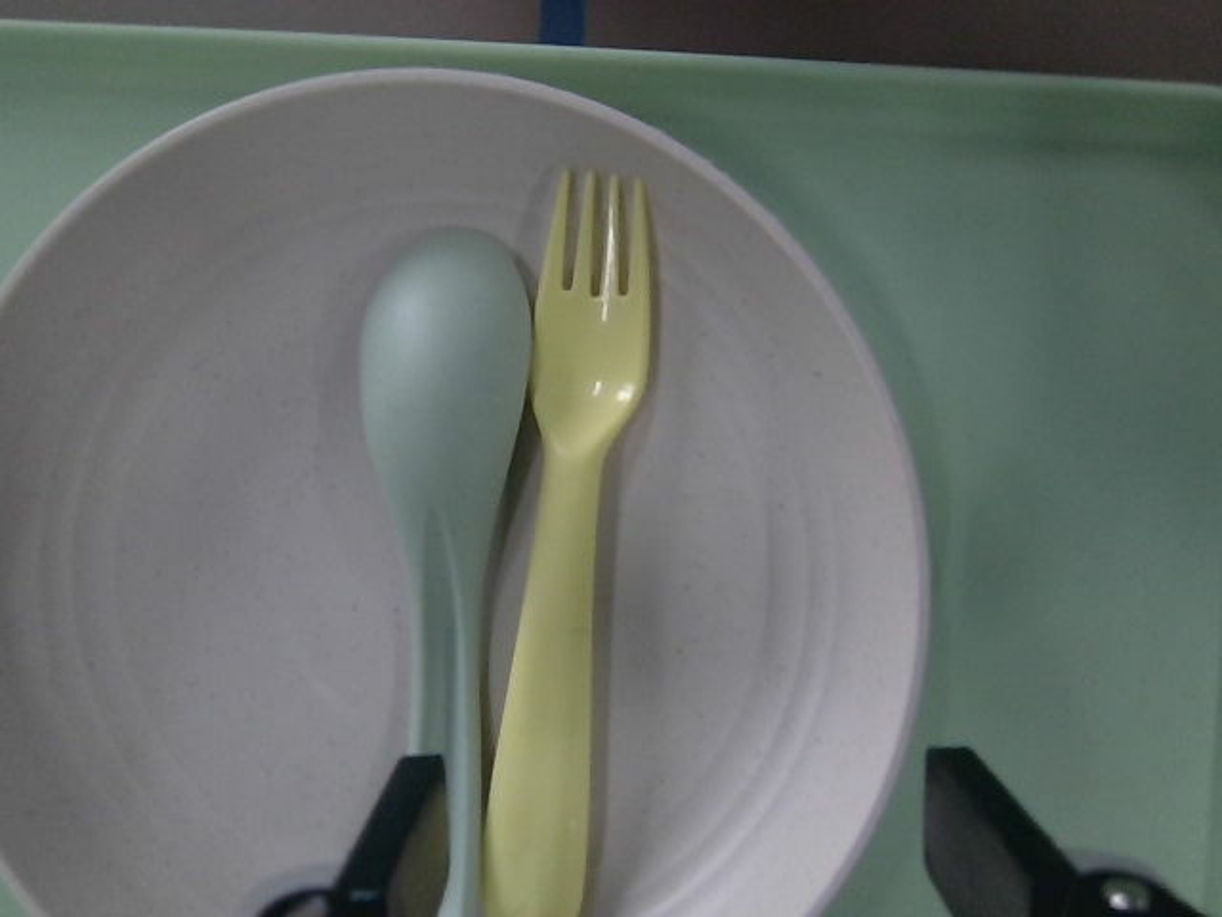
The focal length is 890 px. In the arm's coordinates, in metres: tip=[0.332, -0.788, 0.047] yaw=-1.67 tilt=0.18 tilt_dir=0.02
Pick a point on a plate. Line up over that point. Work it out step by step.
Plate: at (205, 631)
Spot straight below the gripper: (673, 729)
Gap right in the picture ≈ -0.106 m
Gap up in the picture ≈ 0.024 m
Picture right, in the arm's axes = (cos(yaw), sin(yaw)) = (cos(-1.67), sin(-1.67)) = (-0.099, -0.995)
Picture up, in the arm's axes = (-sin(yaw), cos(yaw)) = (0.995, -0.099)
Move = gap right × picture right + gap up × picture up = -0.106 × (-0.099, -0.995) + 0.024 × (0.995, -0.099) = (0.034, 0.103) m
Goal = tip + move = (0.332, -0.788) + (0.034, 0.103) = (0.366, -0.685) m
Length of the move = √(0.034² + 0.103²) = 0.108 m
Lined up already (within 0.02 m)? 0.108 ≥ 0.02, so no
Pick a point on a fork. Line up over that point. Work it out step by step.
Fork: at (592, 319)
Spot straight below the gripper: (673, 729)
Gap right in the picture ≈ -0.015 m
Gap up in the picture ≈ 0.091 m
Picture right, in the arm's axes = (cos(yaw), sin(yaw)) = (cos(-1.67), sin(-1.67)) = (-0.099, -0.995)
Picture up, in the arm's axes = (-sin(yaw), cos(yaw)) = (0.995, -0.099)
Move = gap right × picture right + gap up × picture up = -0.015 × (-0.099, -0.995) + 0.091 × (0.995, -0.099) = (0.092, 0.006) m
Goal = tip + move = (0.332, -0.788) + (0.092, 0.006) = (0.424, -0.782) m
Length of the move = √(0.092² + 0.006²) = 0.092 m
Lined up already (within 0.02 m)? 0.092 ≥ 0.02, so no
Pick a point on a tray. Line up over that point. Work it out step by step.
Tray: at (1016, 230)
Spot straight below the gripper: (673, 729)
Gap right in the picture ≈ 0.080 m
Gap up in the picture ≈ 0.111 m
Picture right, in the arm's axes = (cos(yaw), sin(yaw)) = (cos(-1.67), sin(-1.67)) = (-0.099, -0.995)
Picture up, in the arm's axes = (-sin(yaw), cos(yaw)) = (0.995, -0.099)
Move = gap right × picture right + gap up × picture up = 0.080 × (-0.099, -0.995) + 0.111 × (0.995, -0.099) = (0.103, -0.091) m
Goal = tip + move = (0.332, -0.788) + (0.103, -0.091) = (0.435, -0.879) m
Length of the move = √(0.103² + (-0.091)²) = 0.137 m
Lined up already (within 0.02 m)? 0.137 ≥ 0.02, so no
